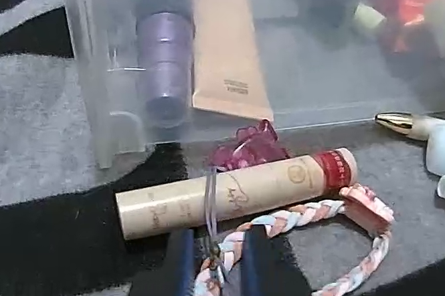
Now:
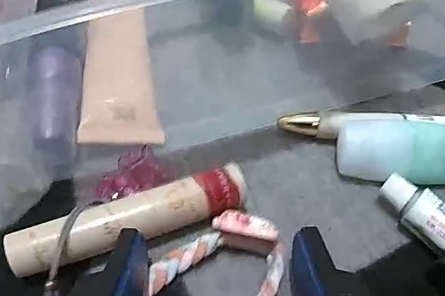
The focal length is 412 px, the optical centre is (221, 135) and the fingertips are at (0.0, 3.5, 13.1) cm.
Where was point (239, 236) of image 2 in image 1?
[363, 211]
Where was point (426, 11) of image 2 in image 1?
out of view
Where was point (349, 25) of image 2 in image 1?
out of view
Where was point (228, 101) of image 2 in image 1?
[327, 93]
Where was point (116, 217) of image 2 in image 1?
[241, 185]
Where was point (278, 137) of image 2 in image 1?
[372, 132]
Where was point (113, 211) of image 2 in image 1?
[237, 179]
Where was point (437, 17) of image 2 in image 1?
out of view
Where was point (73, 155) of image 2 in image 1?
[184, 120]
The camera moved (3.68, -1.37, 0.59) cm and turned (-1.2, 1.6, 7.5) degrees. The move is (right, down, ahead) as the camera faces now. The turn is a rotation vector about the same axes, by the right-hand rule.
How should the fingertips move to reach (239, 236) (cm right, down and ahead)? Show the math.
Same point in image 1: (363, 211)
Lens distortion: small
Without the rotation = (363, 211) rotated by (1.2, -1.6, -7.5) degrees = (358, 183)
Disparity in x = 358 - 239 = 119 px
Pixels from centre = 358 - 221 = 137 px
Depth = (focal length * move right - pixels from centre * move ahead) / disparity = (412 * 3.68 - 137 * 0.59) / 119 = (1516.16 - 80.83) / 119 = 1435.33 / 119 = 12.1 cm
Right of the camera = (x - centre x) * depth / focal length = (239 - 221) * 12.1 / 412 = 0.5 cm
Down from the camera = (y - centre y) * depth / focal length = (236 - 135) * 12.1 / 412 = 3.0 cm
Offset = (right, down, depth) - fingertips = (0.5, 3.0, 12.1) - (0.0, 3.5, 13.1) = (0.5, -0.5, -1.0) cm
Between the fingers? yes
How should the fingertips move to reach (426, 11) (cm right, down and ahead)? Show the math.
Same point in image 1: out of view, so can't triangulate
Depth by eye ≈ 14.2 cm
Right of the camera ≈ 8.0 cm
Down from the camera ≈ -4.9 cm
Offset = (right, down, depth) - fingertips = (8.0, -4.9, 14.2) - (0.0, 3.5, 13.1) = (8.0, -8.4, 1.1) cm
Between the fingers? no
